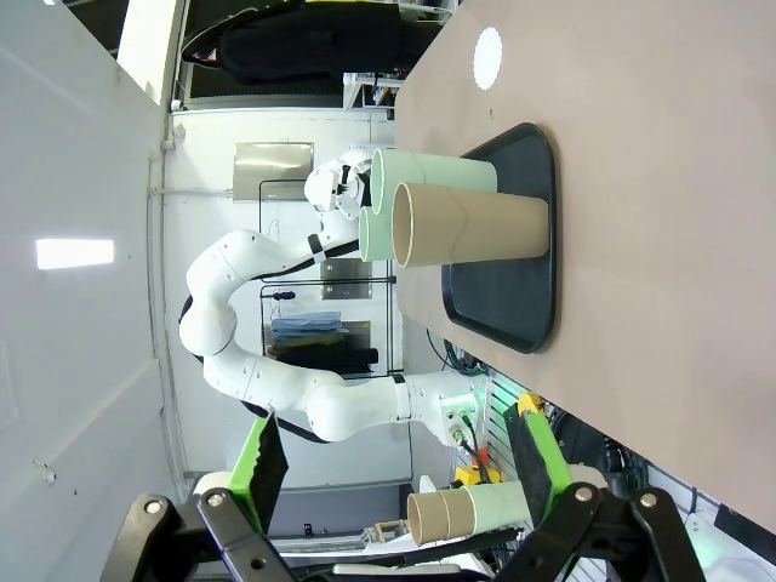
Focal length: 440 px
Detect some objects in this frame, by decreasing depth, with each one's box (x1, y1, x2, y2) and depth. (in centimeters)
blue folded cloth: [272, 312, 348, 341]; 440.0 cm
black jacket: [183, 0, 403, 85]; 207.6 cm
beige cup: [440, 489, 475, 540]; 64.4 cm
light green cup: [359, 207, 395, 262]; 63.7 cm
beige cup: [407, 491, 449, 544]; 62.8 cm
black tray: [441, 124, 558, 354]; 54.3 cm
light green cup: [370, 149, 497, 216]; 51.4 cm
beige cup: [392, 183, 549, 267]; 39.9 cm

